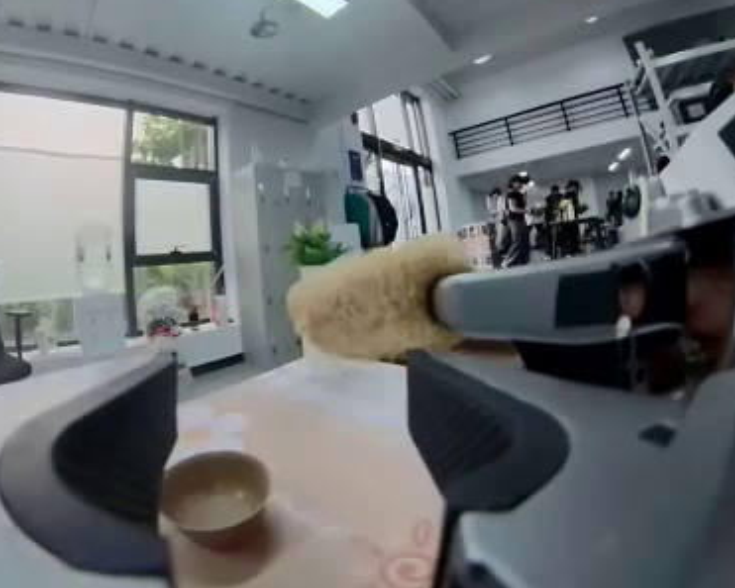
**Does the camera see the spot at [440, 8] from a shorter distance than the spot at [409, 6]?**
no

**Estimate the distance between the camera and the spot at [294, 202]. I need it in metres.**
roughly 2.70 metres

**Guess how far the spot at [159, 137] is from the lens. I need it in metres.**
roughly 2.15 metres

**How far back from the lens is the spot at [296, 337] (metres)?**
roughly 2.78 metres

